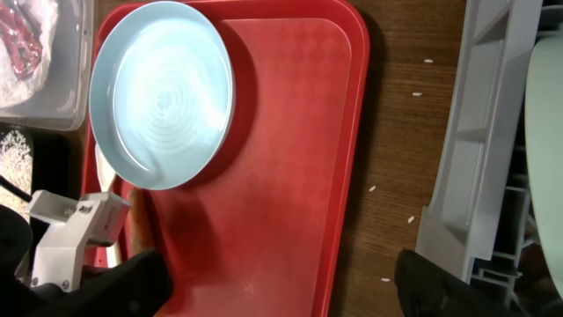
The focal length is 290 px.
The approach depth from the fingertips to the red tray located at 247,224 is about 0.148 m.
The gripper is lined up with the light teal bowl located at 163,82 once it moves 0.123 m to the left and 0.019 m up.
The lateral move that lines the hand up with the red tray located at 247,224 is 0.030 m to the left.
